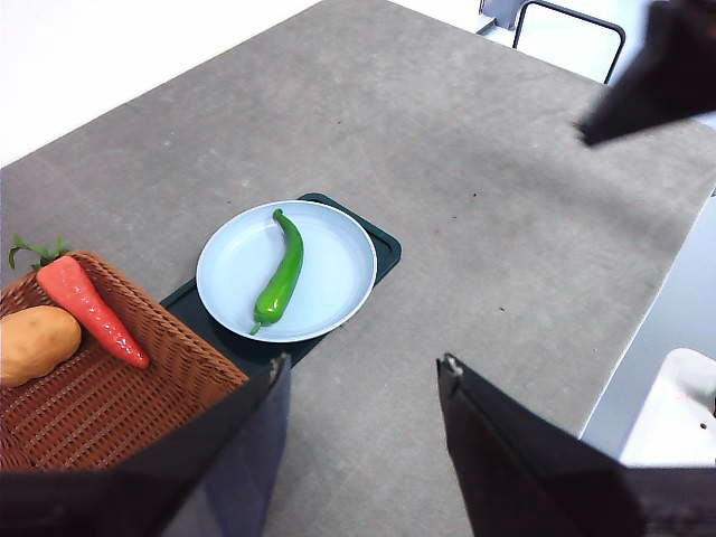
Query: Depth estimate for the spot at pixel column 517, row 354, please. In centimeters, please. Number only.
Result: 54.1
Query: What distance is the pepper at column 280, row 275 from the camera at in centimeters? Number only. Don't guess: give 'None' if it isn't shown.
Result: 56.9
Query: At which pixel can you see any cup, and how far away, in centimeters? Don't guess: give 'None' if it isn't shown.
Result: None
Query: What is the distance between the camera and the spot at pixel column 457, row 160 in centimeters? Number only.
Result: 73.9
